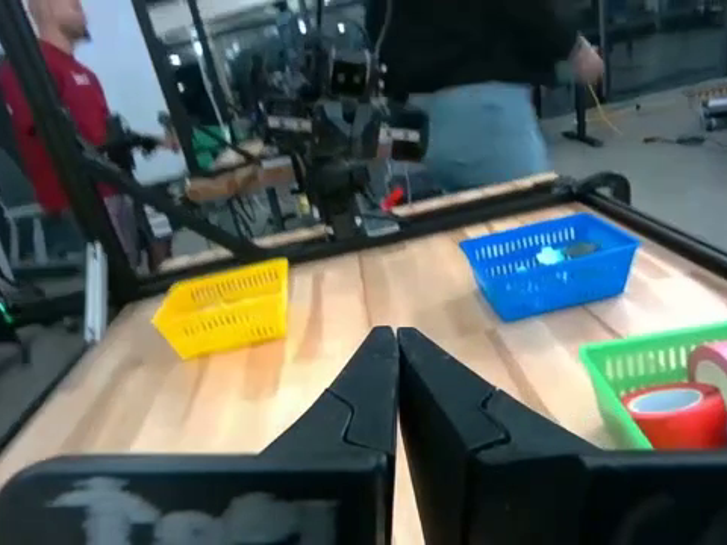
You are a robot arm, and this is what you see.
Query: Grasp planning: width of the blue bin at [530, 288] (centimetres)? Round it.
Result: In reality, the blue bin at [530, 288] is 15 cm wide.
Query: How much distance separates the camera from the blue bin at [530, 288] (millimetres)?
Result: Seen from the camera, the blue bin at [530, 288] lies at a depth of 481 mm.
